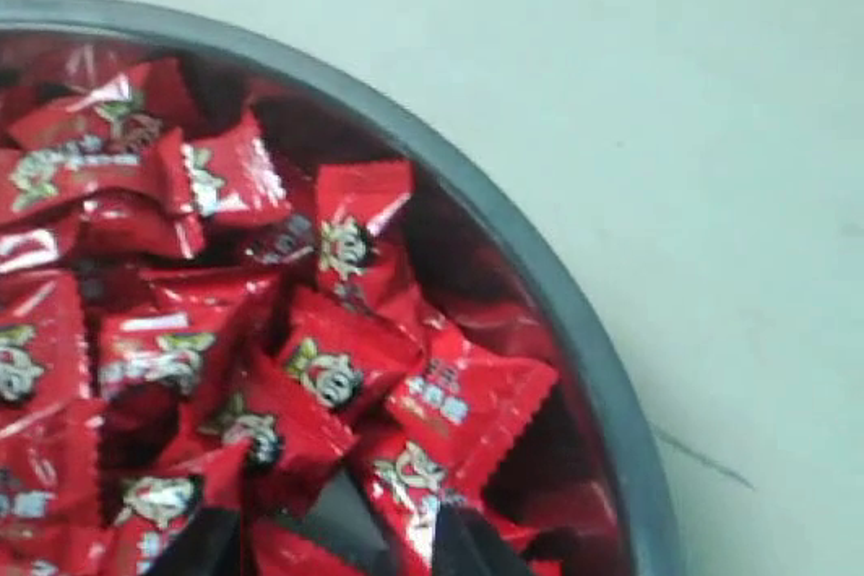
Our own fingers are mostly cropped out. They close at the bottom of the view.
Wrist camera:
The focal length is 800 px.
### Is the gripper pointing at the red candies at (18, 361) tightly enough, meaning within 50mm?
No

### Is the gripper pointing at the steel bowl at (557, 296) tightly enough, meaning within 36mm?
No

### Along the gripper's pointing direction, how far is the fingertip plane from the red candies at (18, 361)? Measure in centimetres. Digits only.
3.4

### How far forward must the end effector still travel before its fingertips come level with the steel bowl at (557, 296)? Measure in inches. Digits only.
1.5

